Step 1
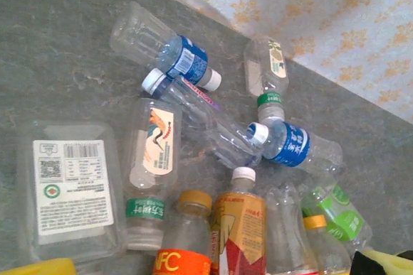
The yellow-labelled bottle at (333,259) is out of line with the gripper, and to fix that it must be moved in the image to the left.
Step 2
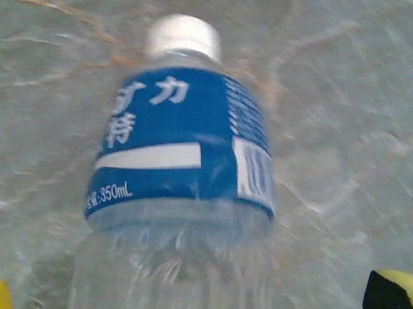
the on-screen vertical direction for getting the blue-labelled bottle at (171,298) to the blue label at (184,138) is up
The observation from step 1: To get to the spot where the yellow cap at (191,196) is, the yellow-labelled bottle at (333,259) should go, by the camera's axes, 188 millimeters to the left, 91 millimeters up and 54 millimeters back.
